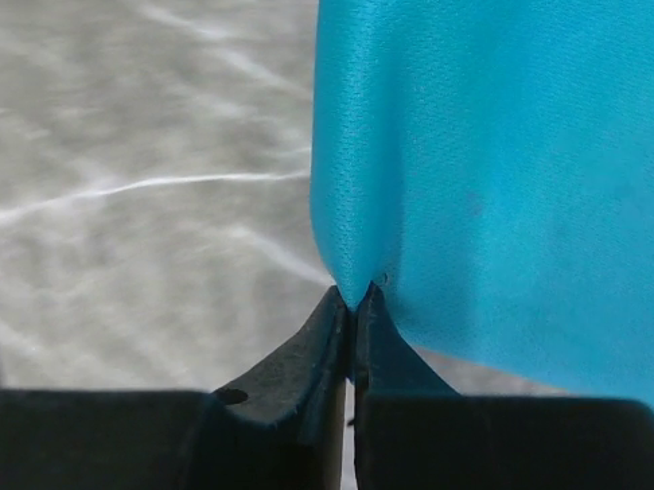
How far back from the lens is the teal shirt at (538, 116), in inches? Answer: approx. 5.0 inches
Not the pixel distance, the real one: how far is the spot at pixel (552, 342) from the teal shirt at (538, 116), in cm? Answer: approx. 6.5 centimetres
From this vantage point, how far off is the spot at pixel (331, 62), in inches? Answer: approx. 4.8 inches
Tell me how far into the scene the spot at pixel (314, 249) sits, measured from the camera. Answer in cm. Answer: approx. 16.9 centimetres
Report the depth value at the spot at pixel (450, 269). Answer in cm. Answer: approx. 14.2 centimetres
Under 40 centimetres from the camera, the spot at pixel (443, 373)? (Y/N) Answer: Y
